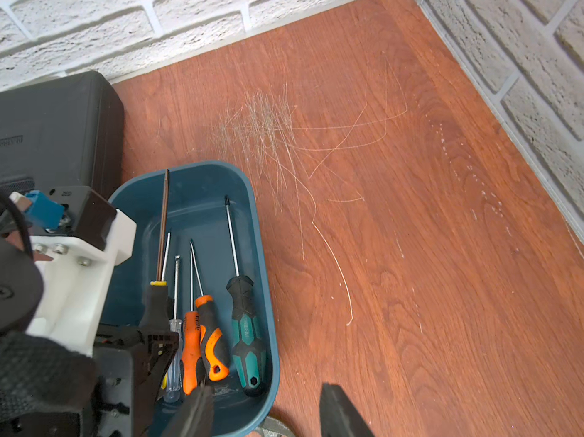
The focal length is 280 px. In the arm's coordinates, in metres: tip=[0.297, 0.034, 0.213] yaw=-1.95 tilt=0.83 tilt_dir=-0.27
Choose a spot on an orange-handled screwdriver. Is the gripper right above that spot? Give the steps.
Orange-handled screwdriver: at (194, 370)
Where the gripper would land: (295, 375)
Offset right in the picture: about -0.098 m
Offset up in the picture: about 0.004 m
Picture right, in the arm's axes = (cos(yaw), sin(yaw)) = (cos(-1.95), sin(-1.95)) = (-0.370, -0.929)
Picture up, in the arm's axes = (-sin(yaw), cos(yaw)) = (0.929, -0.370)
Move = offset right * picture right + offset up * picture up = -0.098 * (-0.370, -0.929) + 0.004 * (0.929, -0.370) = (0.040, 0.090) m
Goal = tip + move = (0.297, 0.034) + (0.040, 0.090) = (0.337, 0.124) m
Distance to move = sqrt(0.040^2 + 0.090^2) = 0.098 m
Lined up (within 0.02 m)? 0.098 >= 0.02, so no
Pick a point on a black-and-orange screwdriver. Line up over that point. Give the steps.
Black-and-orange screwdriver: at (216, 355)
Where the gripper would land: (295, 375)
Offset right in the picture: about -0.077 m
Offset up in the picture: about 0.017 m
Picture right, in the arm's axes = (cos(yaw), sin(yaw)) = (cos(-1.95), sin(-1.95)) = (-0.370, -0.929)
Picture up, in the arm's axes = (-sin(yaw), cos(yaw)) = (0.929, -0.370)
Move = offset right * picture right + offset up * picture up = -0.077 * (-0.370, -0.929) + 0.017 * (0.929, -0.370) = (0.044, 0.065) m
Goal = tip + move = (0.297, 0.034) + (0.044, 0.065) = (0.341, 0.099) m
Distance to move = sqrt(0.044^2 + 0.065^2) = 0.078 m
Already lined up (within 0.02 m)? 0.078 >= 0.02, so no
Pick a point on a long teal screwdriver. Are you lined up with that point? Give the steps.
Long teal screwdriver: at (249, 351)
Where the gripper would land: (295, 375)
Offset right in the picture: about -0.041 m
Offset up in the picture: about 0.020 m
Picture right, in the arm's axes = (cos(yaw), sin(yaw)) = (cos(-1.95), sin(-1.95)) = (-0.370, -0.929)
Picture up, in the arm's axes = (-sin(yaw), cos(yaw)) = (0.929, -0.370)
Move = offset right * picture right + offset up * picture up = -0.041 * (-0.370, -0.929) + 0.020 * (0.929, -0.370) = (0.034, 0.031) m
Goal = tip + move = (0.297, 0.034) + (0.034, 0.031) = (0.331, 0.065) m
Distance to move = sqrt(0.034^2 + 0.031^2) = 0.046 m
Lined up (within 0.02 m)? 0.046 >= 0.02, so no
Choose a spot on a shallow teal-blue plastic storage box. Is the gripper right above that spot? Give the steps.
Shallow teal-blue plastic storage box: at (202, 182)
Where the gripper would land: (295, 375)
Offset right in the picture: about -0.100 m
Offset up in the picture: about 0.191 m
Picture right, in the arm's axes = (cos(yaw), sin(yaw)) = (cos(-1.95), sin(-1.95)) = (-0.370, -0.929)
Picture up, in the arm's axes = (-sin(yaw), cos(yaw)) = (0.929, -0.370)
Move = offset right * picture right + offset up * picture up = -0.100 * (-0.370, -0.929) + 0.191 * (0.929, -0.370) = (0.214, 0.022) m
Goal = tip + move = (0.297, 0.034) + (0.214, 0.022) = (0.511, 0.056) m
Distance to move = sqrt(0.214^2 + 0.022^2) = 0.215 m
Lined up (within 0.02 m)? 0.215 >= 0.02, so no
